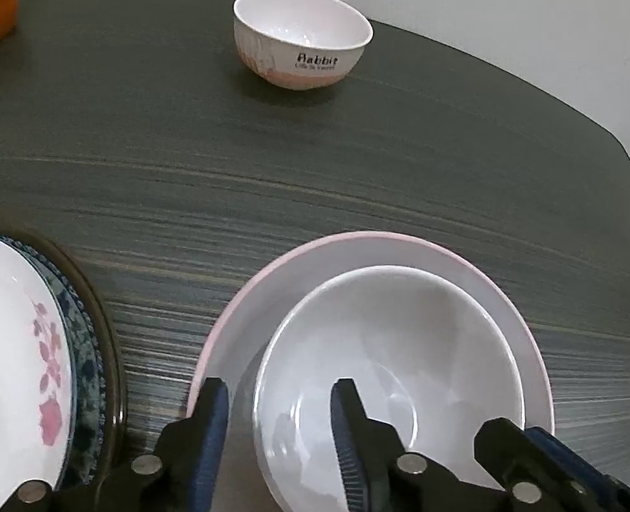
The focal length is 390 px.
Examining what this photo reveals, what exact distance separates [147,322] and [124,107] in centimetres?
17.6

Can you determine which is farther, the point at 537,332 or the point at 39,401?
the point at 537,332

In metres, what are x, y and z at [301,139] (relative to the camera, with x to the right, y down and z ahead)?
(-0.009, -0.087, 0.287)

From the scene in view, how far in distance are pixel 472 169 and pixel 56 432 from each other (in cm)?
35.5

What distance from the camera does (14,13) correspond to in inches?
10.85

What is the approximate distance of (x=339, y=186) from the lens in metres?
0.274

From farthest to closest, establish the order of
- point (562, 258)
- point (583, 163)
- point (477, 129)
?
point (583, 163)
point (477, 129)
point (562, 258)

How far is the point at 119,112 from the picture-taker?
0.259 meters

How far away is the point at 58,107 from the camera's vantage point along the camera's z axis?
250mm

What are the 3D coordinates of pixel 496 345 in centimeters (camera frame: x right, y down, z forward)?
(7.9, 3.7, 15.4)

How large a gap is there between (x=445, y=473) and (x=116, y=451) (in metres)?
0.146

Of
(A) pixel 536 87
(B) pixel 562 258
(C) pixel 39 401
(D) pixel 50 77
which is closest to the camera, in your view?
(C) pixel 39 401

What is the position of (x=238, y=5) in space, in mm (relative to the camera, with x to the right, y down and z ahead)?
(-56, -204, 268)

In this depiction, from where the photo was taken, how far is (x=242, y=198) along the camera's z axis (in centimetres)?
24.9

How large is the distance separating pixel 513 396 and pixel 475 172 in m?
0.232

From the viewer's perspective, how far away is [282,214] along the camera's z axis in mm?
251

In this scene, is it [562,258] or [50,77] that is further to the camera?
[562,258]

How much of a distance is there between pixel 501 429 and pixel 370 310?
2.85 inches

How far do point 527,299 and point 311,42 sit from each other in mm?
289

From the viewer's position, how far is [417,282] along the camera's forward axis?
0.156m

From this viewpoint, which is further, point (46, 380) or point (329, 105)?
point (329, 105)

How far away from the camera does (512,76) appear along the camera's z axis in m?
0.470

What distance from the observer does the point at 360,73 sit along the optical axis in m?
0.354
